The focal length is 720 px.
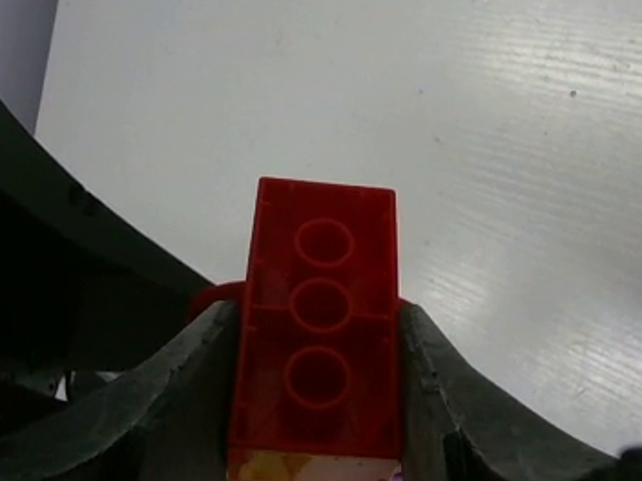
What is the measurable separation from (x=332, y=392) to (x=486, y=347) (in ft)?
0.834

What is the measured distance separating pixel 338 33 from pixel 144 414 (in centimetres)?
38.0

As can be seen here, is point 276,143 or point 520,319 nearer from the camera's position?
point 520,319

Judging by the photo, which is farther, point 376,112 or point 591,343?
point 376,112

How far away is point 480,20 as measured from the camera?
0.373 meters

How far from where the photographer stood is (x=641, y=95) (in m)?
0.320

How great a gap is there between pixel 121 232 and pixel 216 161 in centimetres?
34.0

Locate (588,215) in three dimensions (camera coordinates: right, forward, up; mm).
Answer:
(127, 337, 12)

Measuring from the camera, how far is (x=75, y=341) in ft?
0.632

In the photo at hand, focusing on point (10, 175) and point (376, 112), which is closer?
point (10, 175)

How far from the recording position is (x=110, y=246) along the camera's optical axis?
170 millimetres

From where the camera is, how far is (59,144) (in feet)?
2.137

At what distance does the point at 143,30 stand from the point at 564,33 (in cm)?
34.8

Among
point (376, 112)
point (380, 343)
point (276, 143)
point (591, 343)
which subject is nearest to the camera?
point (380, 343)

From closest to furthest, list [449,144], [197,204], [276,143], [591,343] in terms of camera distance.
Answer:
[591,343] → [449,144] → [276,143] → [197,204]

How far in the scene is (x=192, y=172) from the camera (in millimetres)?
527

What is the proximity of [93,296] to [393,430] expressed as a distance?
3.39 inches

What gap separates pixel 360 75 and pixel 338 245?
0.951ft

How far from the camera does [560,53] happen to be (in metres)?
0.344

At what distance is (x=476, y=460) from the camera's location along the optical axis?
69mm

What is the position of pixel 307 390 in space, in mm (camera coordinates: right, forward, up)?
(-3, 134, -28)

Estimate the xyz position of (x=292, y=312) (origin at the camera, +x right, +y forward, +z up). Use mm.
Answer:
(-5, 140, -14)

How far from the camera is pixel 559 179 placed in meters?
0.345
